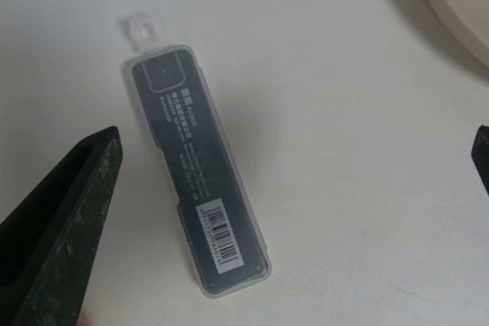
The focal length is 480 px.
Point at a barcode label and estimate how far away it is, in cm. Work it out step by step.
Position in the image: (213, 216)
Opposite edges: (208, 202), (231, 269)
Size in pixels = √((231 − 208)² + (269 − 202)²) = 71 px
Physical size ≈ 3.5 cm
Distance = focal length × physical size / size in pixels = 480 × 3.5 / 71 = 23.7 cm
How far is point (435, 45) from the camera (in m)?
0.279
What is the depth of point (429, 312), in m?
0.251
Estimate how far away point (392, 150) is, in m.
0.267
